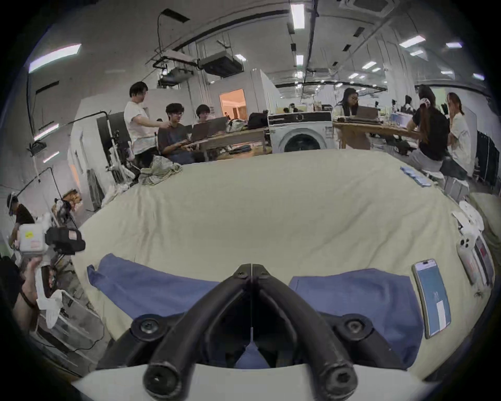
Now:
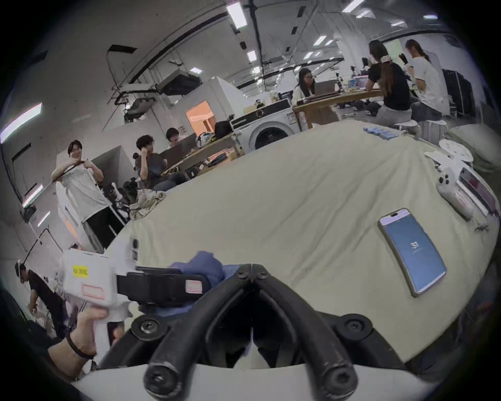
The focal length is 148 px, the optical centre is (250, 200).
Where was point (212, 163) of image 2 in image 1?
[233, 151]
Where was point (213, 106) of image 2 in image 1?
[248, 96]
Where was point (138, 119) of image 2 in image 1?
[171, 88]
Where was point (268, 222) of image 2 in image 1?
[307, 236]
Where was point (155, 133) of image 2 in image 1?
[186, 105]
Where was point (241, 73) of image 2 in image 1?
[283, 73]
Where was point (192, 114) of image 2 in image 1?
[225, 98]
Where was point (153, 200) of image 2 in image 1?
[167, 170]
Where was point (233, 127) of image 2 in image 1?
[269, 122]
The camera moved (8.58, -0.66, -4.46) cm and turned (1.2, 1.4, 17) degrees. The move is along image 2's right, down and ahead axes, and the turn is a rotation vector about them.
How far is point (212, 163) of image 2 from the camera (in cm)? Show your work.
Same point in image 1: (233, 151)
Lens distortion: small
Without the rotation = (233, 151) rotated by (-1.2, -1.4, -17) degrees = (216, 162)
Disparity in x = 216 - 212 = 4 px, too small to triangulate
Depth: about 205.3 cm
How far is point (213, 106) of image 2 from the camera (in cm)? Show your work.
Same point in image 1: (248, 96)
Lens distortion: too large to triangulate
Depth: about 519.1 cm
